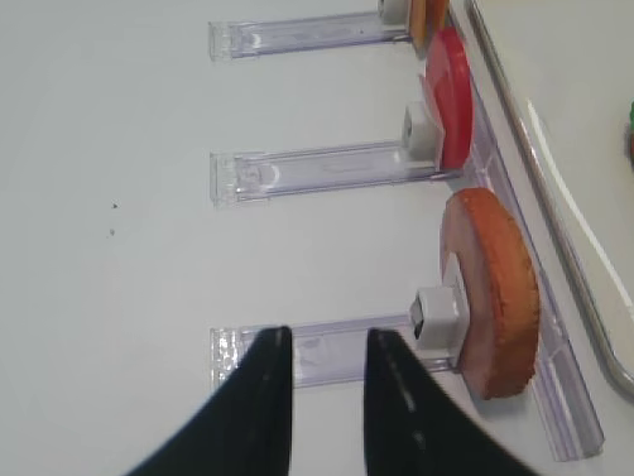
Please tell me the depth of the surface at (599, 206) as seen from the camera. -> around 14.8 in
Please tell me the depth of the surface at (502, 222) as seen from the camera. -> around 10.4 in
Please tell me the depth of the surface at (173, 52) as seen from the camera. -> around 18.7 in
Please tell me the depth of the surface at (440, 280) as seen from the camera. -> around 14.0 in
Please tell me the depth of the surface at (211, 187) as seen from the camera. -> around 15.8 in
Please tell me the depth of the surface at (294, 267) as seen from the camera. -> around 14.3 in
